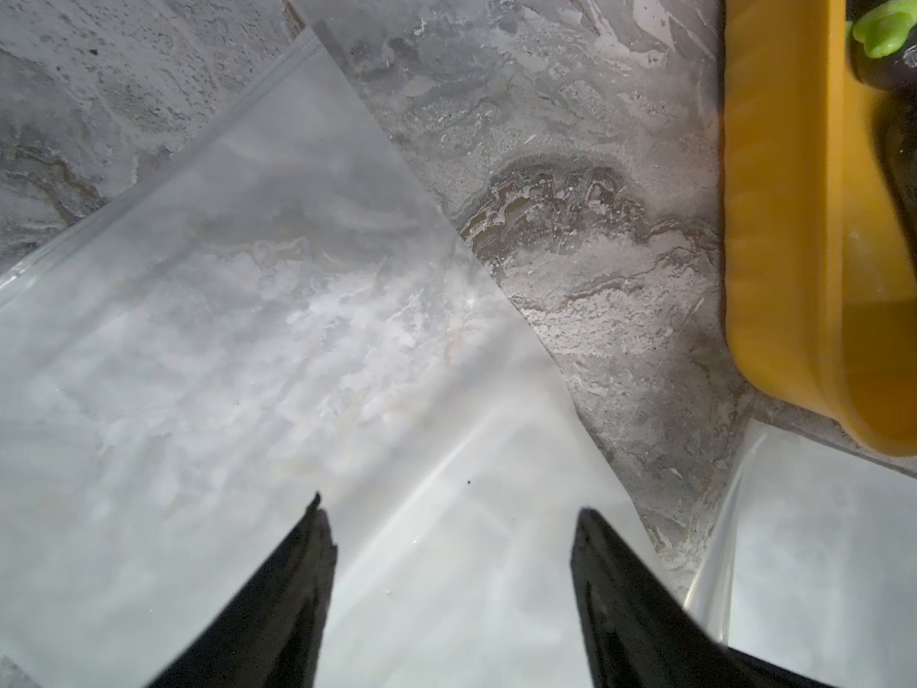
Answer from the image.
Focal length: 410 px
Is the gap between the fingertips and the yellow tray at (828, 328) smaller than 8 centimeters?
No
